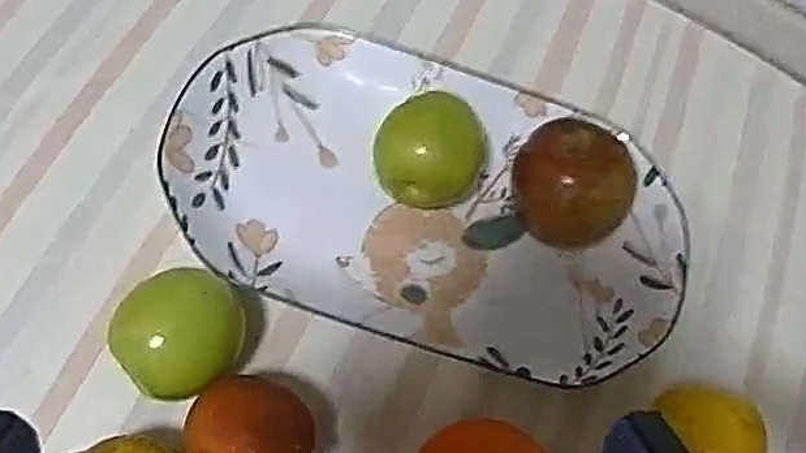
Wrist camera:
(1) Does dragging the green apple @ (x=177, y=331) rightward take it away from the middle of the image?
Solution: no
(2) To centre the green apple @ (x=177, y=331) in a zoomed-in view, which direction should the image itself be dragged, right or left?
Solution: right
